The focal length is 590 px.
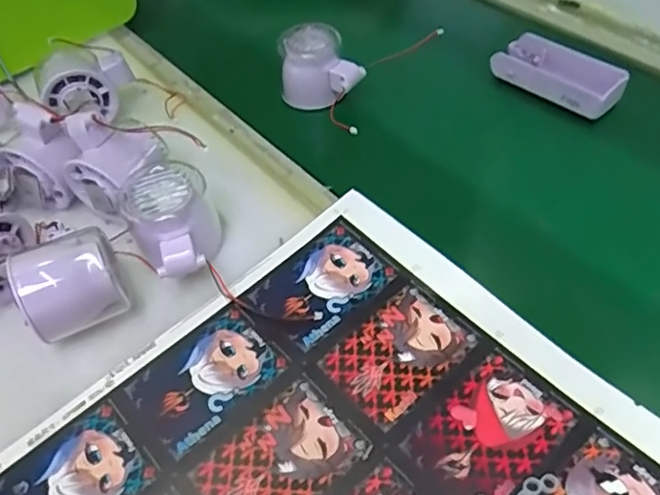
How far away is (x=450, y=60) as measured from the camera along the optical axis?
1.762ft

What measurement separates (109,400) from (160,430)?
38 millimetres

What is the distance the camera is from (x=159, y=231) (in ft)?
1.223

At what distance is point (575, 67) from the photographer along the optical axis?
508mm

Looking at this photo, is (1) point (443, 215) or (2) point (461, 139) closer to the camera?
(2) point (461, 139)

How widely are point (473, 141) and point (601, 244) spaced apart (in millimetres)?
232

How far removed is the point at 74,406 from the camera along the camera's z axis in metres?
0.337

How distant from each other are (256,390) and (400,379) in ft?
0.273

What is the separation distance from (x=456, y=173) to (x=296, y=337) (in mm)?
360

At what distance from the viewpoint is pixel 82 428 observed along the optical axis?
1.086ft

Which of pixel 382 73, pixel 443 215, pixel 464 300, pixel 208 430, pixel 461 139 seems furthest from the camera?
pixel 443 215

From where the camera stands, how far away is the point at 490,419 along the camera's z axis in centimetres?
31.9

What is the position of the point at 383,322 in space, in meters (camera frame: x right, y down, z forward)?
(0.033, 0.046, 0.359)

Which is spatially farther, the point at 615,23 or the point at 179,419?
the point at 615,23

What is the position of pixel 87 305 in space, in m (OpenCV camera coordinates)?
(-0.148, 0.035, 0.357)

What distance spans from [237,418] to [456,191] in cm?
42.1

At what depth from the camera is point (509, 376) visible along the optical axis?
1.092ft

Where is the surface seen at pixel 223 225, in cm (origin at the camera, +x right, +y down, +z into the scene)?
(-7.7, -1.6, 42.2)

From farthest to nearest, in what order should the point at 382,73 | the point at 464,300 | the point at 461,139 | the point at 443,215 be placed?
the point at 443,215, the point at 461,139, the point at 382,73, the point at 464,300

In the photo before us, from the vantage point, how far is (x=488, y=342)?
34.7cm

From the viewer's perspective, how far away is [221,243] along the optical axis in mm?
418

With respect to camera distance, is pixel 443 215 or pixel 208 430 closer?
pixel 208 430
